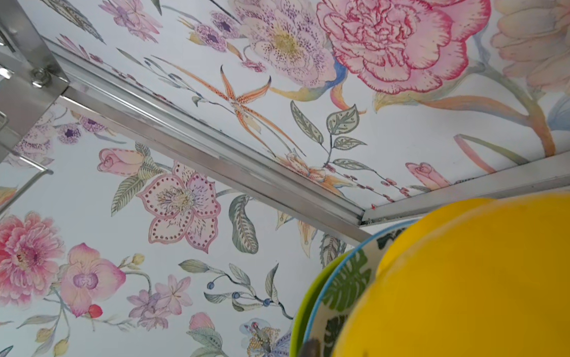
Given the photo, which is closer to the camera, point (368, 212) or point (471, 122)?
point (471, 122)

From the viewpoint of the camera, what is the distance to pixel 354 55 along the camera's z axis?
0.968ft

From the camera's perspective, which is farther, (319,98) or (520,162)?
(319,98)

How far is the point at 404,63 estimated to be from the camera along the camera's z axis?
0.886 feet

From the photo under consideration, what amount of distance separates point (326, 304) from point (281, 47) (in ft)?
0.866

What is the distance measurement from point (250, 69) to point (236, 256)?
358 millimetres

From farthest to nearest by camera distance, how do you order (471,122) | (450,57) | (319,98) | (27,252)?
(27,252) > (319,98) > (471,122) > (450,57)

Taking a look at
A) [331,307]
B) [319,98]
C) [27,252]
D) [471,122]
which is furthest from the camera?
[27,252]

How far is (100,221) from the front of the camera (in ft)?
2.088

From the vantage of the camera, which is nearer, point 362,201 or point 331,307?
point 331,307

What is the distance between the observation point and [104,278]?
624 millimetres

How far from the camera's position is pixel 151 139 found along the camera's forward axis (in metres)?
0.261

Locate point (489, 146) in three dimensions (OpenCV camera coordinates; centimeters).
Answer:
(19.5, -2.9, 29.8)

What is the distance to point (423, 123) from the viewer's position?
32.5cm

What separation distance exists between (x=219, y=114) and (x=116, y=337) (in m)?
0.380

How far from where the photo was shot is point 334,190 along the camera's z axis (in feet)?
2.137

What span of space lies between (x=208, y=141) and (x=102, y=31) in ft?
0.741

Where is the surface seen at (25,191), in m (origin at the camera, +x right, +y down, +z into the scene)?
(-0.419, 0.018, 0.629)

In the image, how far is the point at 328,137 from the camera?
461 millimetres

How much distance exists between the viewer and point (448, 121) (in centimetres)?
29.9

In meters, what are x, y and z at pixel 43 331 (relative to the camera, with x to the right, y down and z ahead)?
(-0.369, 0.223, 0.601)

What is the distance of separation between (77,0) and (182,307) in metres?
0.460

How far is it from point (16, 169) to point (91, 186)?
4.43 inches
